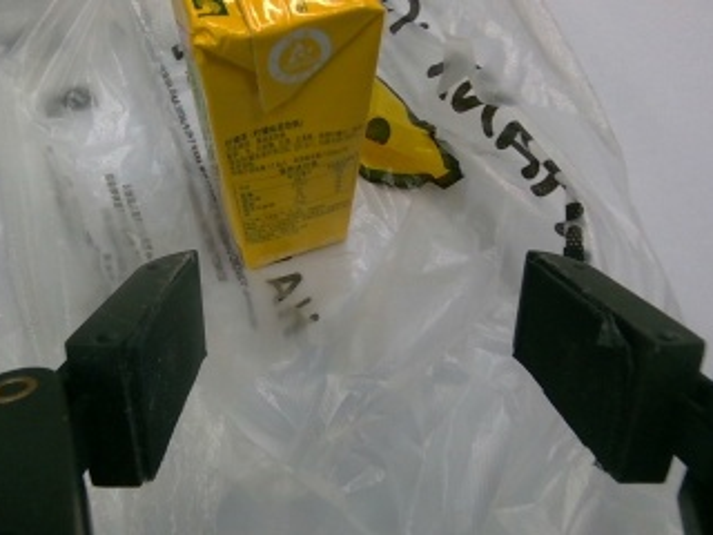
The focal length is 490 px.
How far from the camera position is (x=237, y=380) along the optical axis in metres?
0.163

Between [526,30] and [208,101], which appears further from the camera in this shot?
[526,30]

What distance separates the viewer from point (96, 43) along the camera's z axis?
0.213 meters

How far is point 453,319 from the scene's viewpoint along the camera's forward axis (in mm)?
182

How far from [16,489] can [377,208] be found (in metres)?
0.169

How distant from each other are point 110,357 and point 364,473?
113mm

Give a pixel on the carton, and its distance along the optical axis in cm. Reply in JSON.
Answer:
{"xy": [279, 123], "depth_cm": 12.0}

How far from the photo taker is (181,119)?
210 millimetres

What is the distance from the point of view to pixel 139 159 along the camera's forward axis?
200 mm

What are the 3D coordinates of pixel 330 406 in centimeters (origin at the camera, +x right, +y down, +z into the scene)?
(-0.9, 4.7, 16.4)

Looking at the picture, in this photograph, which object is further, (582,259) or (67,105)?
(67,105)

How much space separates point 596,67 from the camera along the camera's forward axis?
258mm

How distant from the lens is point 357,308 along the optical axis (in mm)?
180

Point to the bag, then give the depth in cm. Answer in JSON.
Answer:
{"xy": [397, 424], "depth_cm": 16.4}

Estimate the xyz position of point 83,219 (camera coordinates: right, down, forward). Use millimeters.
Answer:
(-105, -18, 180)

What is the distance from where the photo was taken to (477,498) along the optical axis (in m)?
0.157

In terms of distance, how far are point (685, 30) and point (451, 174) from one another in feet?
0.606

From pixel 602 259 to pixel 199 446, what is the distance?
14.7 centimetres
